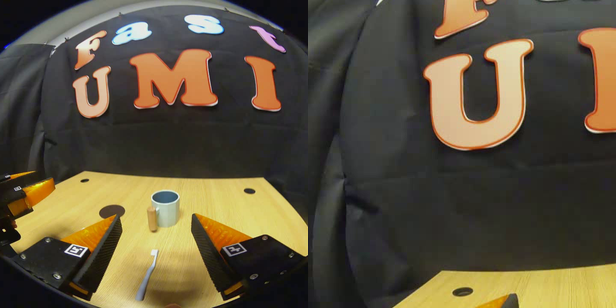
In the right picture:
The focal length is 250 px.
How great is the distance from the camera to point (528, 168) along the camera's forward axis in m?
0.589

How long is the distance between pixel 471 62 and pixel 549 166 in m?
0.390

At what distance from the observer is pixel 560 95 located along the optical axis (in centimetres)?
55.1

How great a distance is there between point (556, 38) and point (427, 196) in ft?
1.974

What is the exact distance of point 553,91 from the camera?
0.560 m

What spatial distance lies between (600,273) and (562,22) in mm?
761

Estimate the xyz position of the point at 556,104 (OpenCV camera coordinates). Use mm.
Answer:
(216, -141, 556)

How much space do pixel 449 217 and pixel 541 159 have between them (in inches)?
12.73

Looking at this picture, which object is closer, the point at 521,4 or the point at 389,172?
the point at 521,4

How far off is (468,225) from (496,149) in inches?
9.89

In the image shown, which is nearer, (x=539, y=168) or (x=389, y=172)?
(x=539, y=168)

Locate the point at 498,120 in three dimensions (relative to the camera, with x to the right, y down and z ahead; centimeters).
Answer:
(8.9, -9.6, 62.1)

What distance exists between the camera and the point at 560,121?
552mm

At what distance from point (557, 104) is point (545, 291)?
1.662 feet

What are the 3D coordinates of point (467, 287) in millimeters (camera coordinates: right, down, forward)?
(-20, 376, 560)

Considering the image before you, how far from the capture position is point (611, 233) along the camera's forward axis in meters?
0.501

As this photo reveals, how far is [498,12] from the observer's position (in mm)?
629

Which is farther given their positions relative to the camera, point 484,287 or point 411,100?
point 411,100

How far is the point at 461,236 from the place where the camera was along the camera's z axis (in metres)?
0.690

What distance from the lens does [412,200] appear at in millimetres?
747

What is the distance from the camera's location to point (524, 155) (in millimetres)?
593
